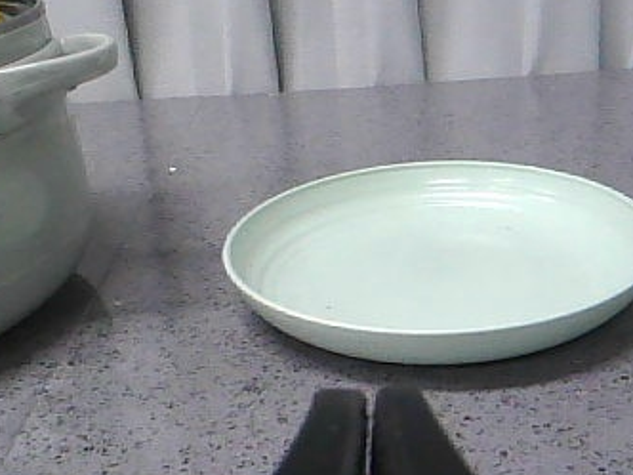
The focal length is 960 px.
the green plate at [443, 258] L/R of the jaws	right
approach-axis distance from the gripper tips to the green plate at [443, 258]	32 centimetres
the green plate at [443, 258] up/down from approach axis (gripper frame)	down: 11 centimetres
